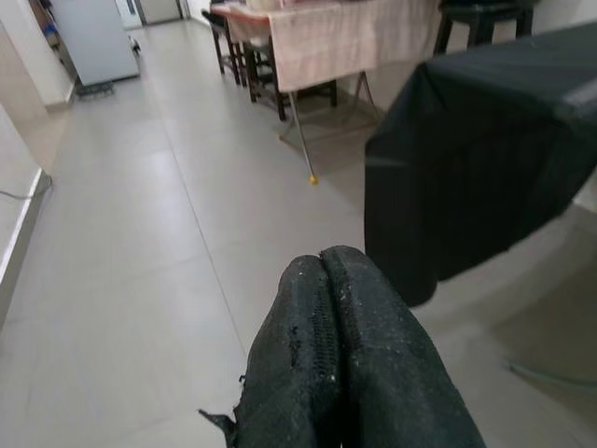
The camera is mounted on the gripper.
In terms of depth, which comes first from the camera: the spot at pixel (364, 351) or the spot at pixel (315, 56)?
the spot at pixel (364, 351)

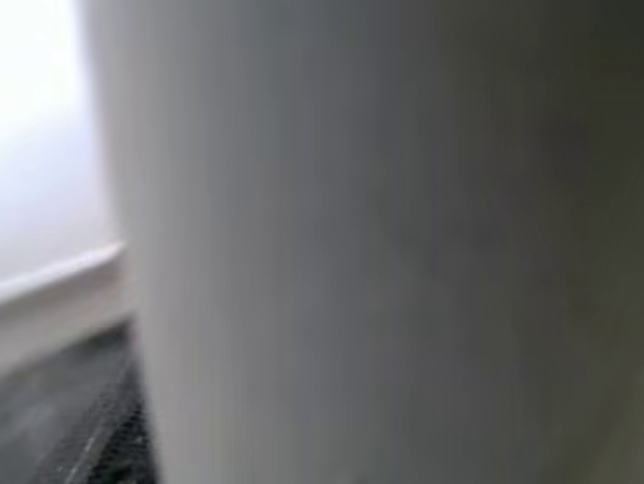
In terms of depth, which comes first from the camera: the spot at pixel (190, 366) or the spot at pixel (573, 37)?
the spot at pixel (573, 37)

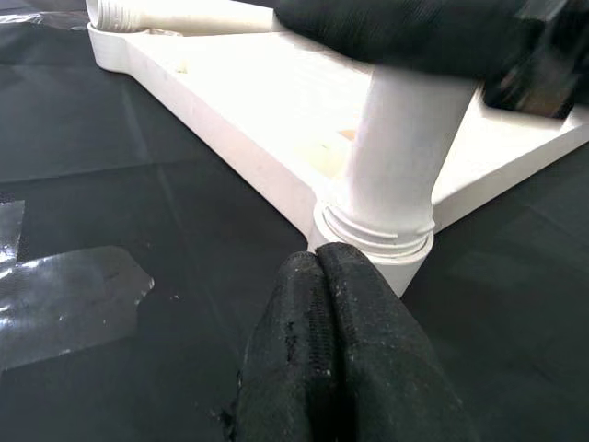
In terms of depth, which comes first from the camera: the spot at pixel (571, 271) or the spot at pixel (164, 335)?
the spot at pixel (164, 335)

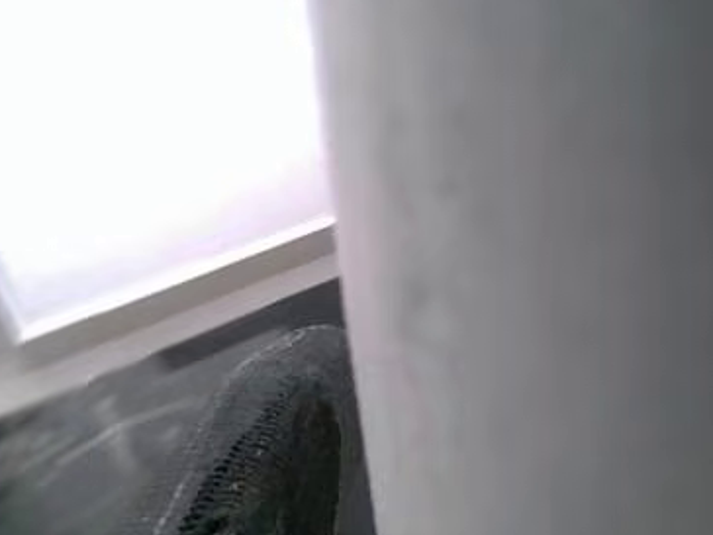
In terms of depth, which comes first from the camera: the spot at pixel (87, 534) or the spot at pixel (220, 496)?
the spot at pixel (220, 496)

